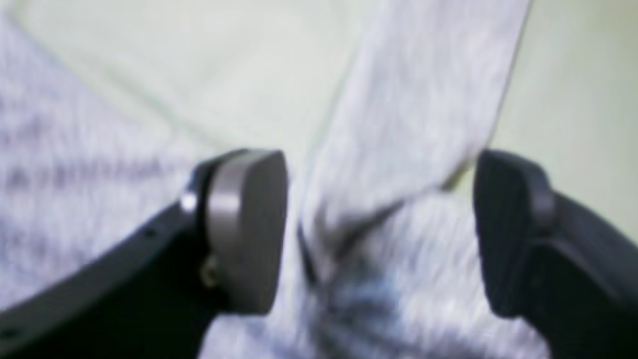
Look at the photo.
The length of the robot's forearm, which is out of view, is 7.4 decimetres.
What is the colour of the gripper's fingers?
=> Black or dark grey
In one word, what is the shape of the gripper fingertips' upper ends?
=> Rounded
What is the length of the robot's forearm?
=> The length of the robot's forearm is 7.4 decimetres.
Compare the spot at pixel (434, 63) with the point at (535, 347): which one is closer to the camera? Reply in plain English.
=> The point at (535, 347) sits closer.
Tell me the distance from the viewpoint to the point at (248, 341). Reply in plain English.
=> Somewhere near 0.170 meters.
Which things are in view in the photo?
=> Two gripper fingers, speckled fabric, pale green surface
